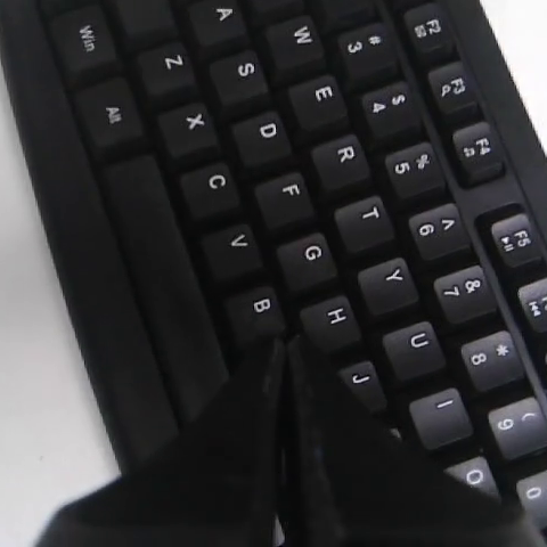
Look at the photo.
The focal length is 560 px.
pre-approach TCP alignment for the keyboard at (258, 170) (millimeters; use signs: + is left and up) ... [7, 38]
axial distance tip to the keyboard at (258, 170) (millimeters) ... 61
